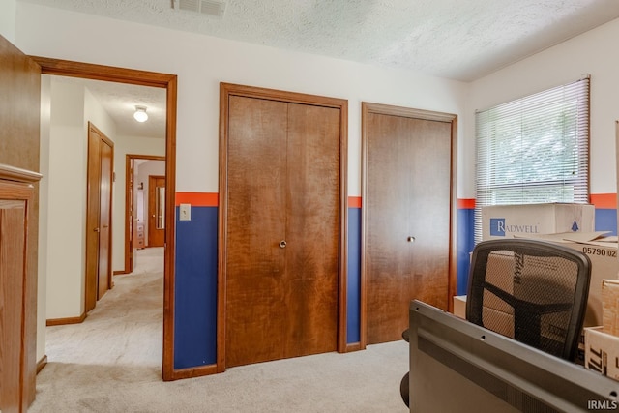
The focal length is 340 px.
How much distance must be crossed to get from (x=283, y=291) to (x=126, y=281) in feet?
13.0

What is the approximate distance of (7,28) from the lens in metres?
2.10

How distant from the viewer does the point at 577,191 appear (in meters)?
2.59

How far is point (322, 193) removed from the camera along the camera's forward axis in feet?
9.70

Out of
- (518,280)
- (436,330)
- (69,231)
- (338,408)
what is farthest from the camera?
(69,231)

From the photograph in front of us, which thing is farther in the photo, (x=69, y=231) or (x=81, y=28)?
(x=69, y=231)

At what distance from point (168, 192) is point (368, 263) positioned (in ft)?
5.96

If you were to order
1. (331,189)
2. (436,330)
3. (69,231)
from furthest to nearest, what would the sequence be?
1. (69,231)
2. (331,189)
3. (436,330)

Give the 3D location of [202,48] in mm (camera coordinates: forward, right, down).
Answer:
(2609, -828, -1221)

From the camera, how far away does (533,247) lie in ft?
4.13

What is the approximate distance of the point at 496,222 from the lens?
2.14 m

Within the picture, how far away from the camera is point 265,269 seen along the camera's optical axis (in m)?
2.77

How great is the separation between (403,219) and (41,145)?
123 inches

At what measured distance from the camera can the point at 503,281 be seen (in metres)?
1.33

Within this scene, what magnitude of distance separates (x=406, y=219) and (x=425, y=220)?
22 cm

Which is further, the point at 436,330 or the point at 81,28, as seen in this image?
the point at 81,28

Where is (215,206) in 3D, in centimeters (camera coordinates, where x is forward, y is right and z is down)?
(262, -73, 0)

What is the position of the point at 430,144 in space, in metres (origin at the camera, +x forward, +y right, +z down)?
(3.38, 1.22, -0.62)

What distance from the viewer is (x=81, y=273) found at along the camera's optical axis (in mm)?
3703

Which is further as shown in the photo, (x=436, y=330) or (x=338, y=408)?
(x=338, y=408)

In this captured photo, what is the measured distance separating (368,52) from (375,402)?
269cm

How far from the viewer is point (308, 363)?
2.75 m

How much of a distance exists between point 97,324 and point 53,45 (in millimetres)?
2754
